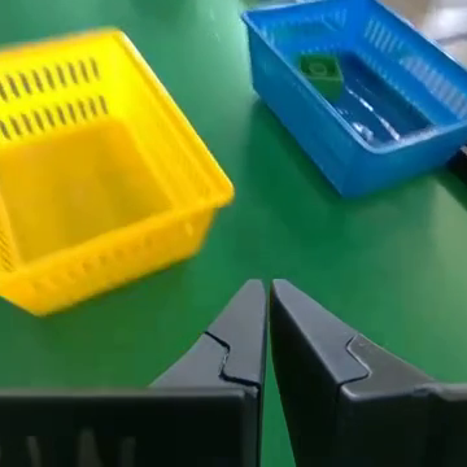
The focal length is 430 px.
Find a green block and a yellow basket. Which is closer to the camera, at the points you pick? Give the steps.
Green block: pixel (321, 70), depth ≈ 31.2 cm
Yellow basket: pixel (84, 183), depth ≈ 25.5 cm
Depths: 25.5 < 31.2
Answer: yellow basket
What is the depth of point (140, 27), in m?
0.369
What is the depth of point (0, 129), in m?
0.254
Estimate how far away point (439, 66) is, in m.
0.283
